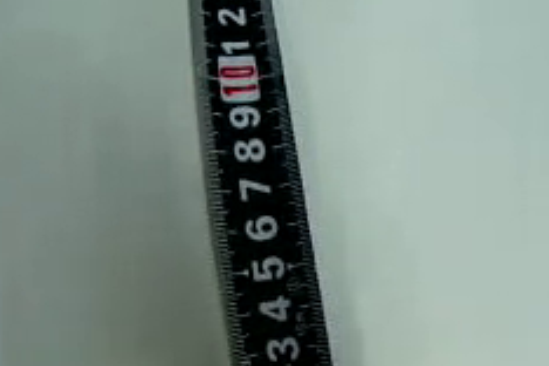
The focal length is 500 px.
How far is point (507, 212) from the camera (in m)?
0.131
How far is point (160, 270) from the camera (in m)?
0.134
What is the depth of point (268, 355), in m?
0.113
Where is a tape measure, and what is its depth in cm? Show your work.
Pixel: (259, 207)
Edges: (205, 148), (291, 133)
Span in pixels = sqrt((291 - 205)^2 + (148 - 133)^2) = 87 px
Actual span ≈ 2.2 cm
Depth = focal length * actual span / span in pixels = 500 * 2.2 / 87 = 12.6 cm
